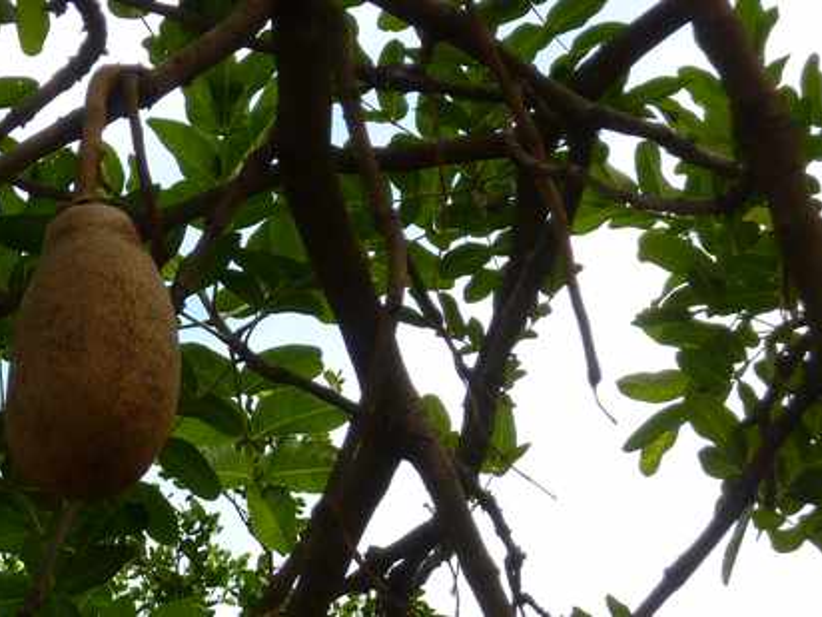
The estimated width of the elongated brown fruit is 0.18 meters.
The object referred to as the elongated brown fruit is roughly 0.31 meters long.
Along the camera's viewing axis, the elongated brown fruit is 2.99 meters out.
